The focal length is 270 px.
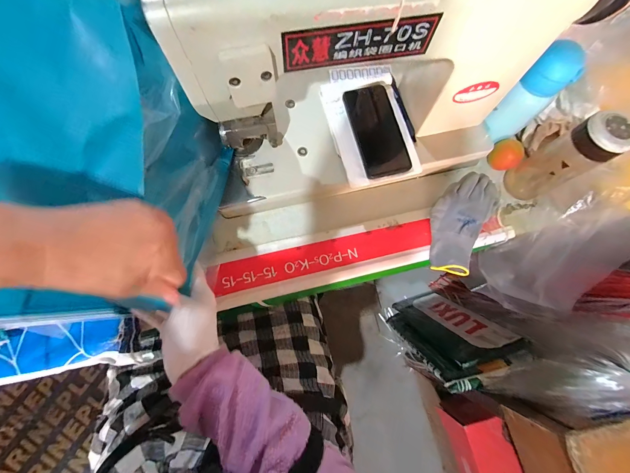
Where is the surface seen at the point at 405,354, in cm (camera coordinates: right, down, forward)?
(35.0, 45.7, 104.6)

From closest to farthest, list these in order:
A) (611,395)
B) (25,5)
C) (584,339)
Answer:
1. (25,5)
2. (611,395)
3. (584,339)

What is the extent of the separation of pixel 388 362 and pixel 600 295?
2.246 ft

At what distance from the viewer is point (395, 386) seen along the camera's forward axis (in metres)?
1.059

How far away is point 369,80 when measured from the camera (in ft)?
1.591

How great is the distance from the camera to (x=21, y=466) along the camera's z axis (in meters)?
0.478

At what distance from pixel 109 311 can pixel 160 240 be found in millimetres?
250

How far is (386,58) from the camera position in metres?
0.307

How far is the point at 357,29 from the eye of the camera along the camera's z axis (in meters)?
0.268

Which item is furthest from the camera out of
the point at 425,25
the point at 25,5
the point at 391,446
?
the point at 391,446

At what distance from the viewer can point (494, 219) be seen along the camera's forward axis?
491mm

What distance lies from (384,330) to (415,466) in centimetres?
47.7

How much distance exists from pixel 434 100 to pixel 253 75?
0.890ft

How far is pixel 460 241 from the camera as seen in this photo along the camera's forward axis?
470mm

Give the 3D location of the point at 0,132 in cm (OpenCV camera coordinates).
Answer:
(-27.6, -9.1, 23.7)

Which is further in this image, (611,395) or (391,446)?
(391,446)

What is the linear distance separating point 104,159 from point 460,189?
515 mm

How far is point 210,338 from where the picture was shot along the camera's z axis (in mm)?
295

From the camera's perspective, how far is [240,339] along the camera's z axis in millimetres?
503

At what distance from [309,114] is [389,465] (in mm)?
1221

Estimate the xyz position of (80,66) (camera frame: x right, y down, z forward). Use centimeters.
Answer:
(-20.2, -14.6, 23.3)

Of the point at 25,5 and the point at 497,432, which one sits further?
the point at 497,432

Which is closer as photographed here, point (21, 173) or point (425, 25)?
point (21, 173)
